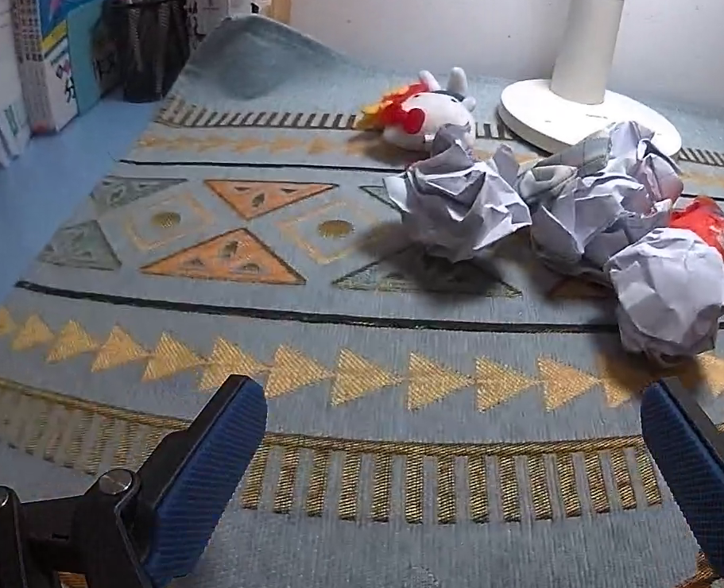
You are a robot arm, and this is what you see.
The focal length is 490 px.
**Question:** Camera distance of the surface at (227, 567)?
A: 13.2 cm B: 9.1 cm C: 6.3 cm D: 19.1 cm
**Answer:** A

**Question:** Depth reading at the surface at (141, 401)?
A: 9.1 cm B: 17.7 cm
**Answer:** B

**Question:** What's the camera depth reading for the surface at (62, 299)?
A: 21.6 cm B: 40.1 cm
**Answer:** A

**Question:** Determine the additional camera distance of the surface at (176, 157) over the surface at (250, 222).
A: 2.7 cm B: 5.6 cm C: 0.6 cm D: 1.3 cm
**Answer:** B

